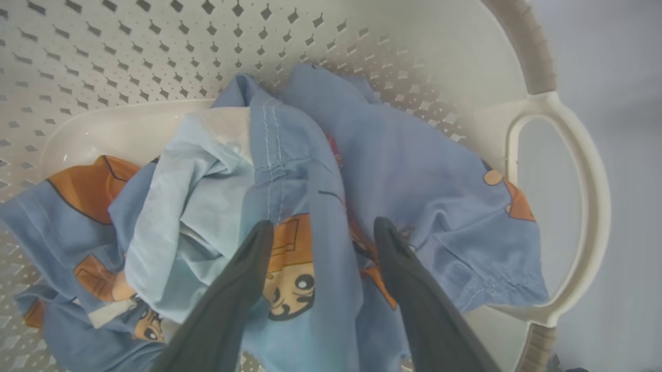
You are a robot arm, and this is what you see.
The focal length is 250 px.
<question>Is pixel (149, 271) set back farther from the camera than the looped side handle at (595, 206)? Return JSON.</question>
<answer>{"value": true}</answer>
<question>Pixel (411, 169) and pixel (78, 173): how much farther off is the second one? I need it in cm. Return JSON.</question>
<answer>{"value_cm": 3.1}</answer>
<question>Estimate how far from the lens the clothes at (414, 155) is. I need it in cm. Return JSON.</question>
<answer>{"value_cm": 13.0}</answer>
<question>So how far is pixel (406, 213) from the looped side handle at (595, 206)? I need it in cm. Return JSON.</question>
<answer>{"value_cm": 8.3}</answer>
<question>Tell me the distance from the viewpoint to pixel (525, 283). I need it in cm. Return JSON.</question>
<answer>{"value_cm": 13.0}</answer>
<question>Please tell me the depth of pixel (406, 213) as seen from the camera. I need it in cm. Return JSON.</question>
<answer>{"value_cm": 12.9}</answer>
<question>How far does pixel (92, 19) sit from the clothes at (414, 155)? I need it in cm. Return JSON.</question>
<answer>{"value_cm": 15.1}</answer>
